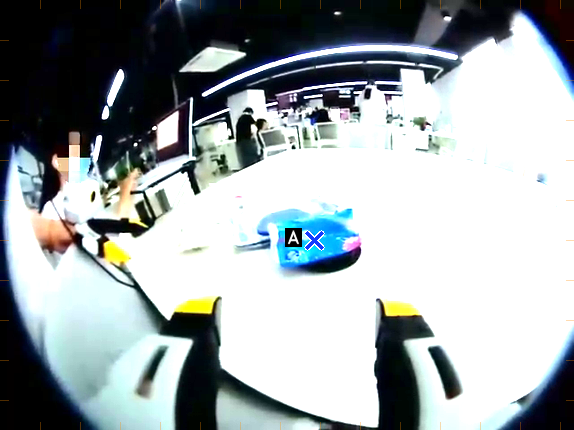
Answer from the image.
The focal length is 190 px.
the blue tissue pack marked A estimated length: 13 cm.
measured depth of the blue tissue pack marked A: 28 cm.
